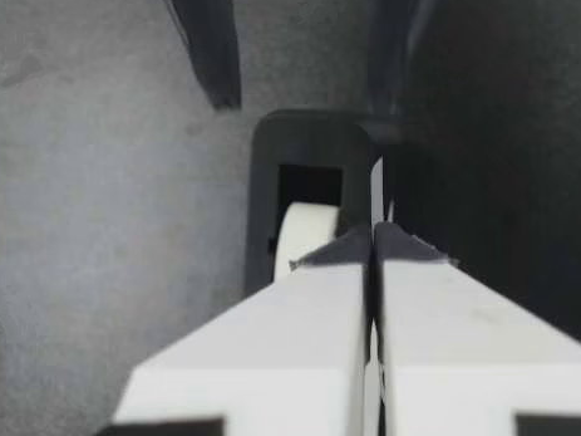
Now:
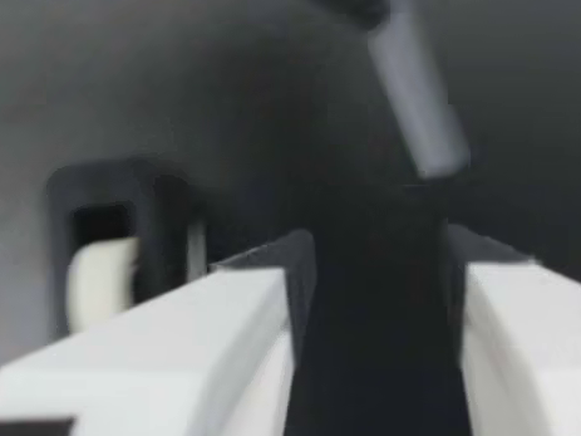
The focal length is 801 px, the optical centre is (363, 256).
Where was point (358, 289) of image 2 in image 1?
[539, 304]
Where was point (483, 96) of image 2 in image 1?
out of view
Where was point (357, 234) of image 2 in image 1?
[549, 243]
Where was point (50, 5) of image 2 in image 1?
out of view
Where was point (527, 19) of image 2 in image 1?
out of view
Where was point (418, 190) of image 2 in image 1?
out of view
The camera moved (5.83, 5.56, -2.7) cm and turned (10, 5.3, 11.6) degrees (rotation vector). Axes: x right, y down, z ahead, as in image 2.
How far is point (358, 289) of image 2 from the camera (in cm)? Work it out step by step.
Match in image 1: (539, 304)
Lens distortion: small
With the camera's turn undone = (539, 304) rotated by (-10, -5.3, -11.6) degrees = (486, 415)
Parallax in x = 486 - 358 = 128 px
Pixels from centre = 486 - 363 = 123 px
Depth = (focal length * move right - pixels from centre * move ahead) / parallax = (801 * 5.83 - 123 * (-2.7)) / 128 = (4669.83 - (-332.1)) / 128 = 5001.93 / 128 = 39.1 cm
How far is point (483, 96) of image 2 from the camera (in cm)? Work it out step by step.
Match in image 1: out of view, so can't triangulate
Depth ~ 41.2 cm
